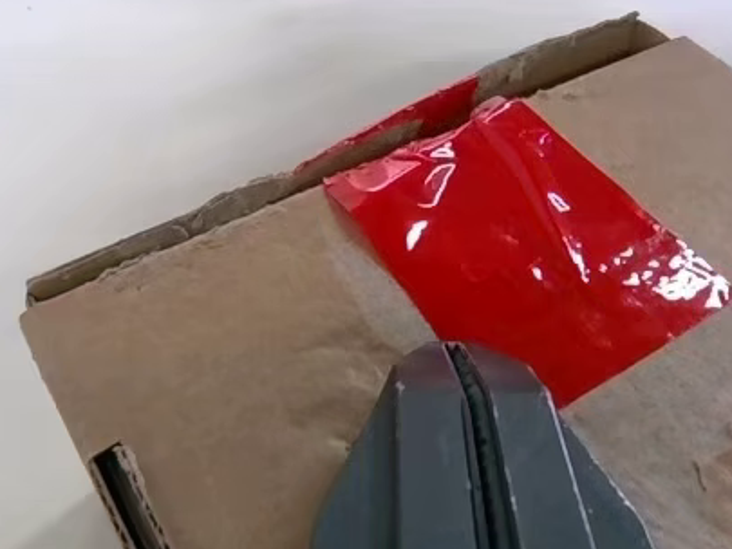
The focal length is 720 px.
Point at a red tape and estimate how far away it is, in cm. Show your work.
Location: (525, 257)
Endpoints: (400, 148), (641, 359)
Size in pixels = √((641 - 400)² + (359 - 148)²) = 320 px
Actual size ≈ 5.6 cm
Distance from the camera = focal length × actual size / size in pixels = 720 × 5.6 / 320 = 12.6 cm
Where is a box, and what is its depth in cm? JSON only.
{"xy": [215, 349], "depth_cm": 10.5}
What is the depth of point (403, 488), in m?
0.064
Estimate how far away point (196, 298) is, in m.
0.110
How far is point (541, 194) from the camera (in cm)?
12.6
